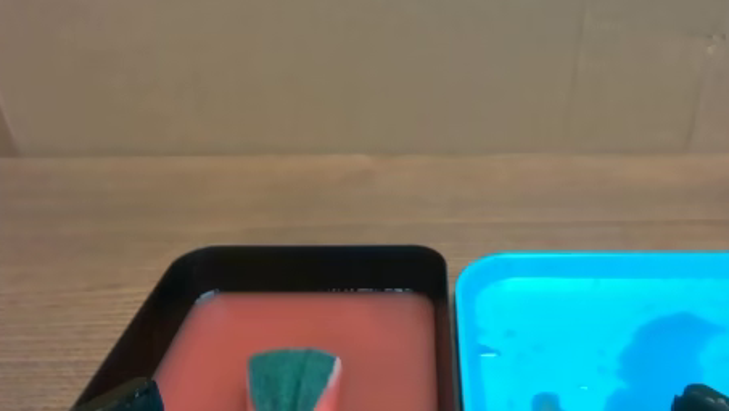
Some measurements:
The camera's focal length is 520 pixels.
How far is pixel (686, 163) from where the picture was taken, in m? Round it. around 0.56 m
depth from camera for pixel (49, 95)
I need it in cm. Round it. around 65 cm
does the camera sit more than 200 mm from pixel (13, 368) yes
